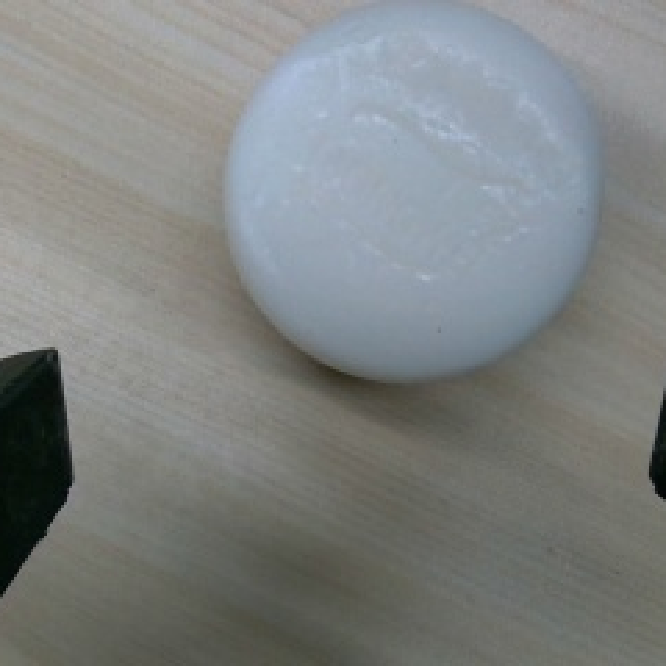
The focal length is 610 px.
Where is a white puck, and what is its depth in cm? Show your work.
Pixel: (414, 190)
Opposite edges: (226, 191), (598, 191)
Apparent size = 598 − 226 = 372 px
Actual size ≈ 6.2 cm
Depth = focal length × actual size / apparent size = 610 × 6.2 / 372 = 10.2 cm
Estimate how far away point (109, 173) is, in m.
0.137
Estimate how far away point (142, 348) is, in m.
0.143
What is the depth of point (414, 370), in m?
0.103
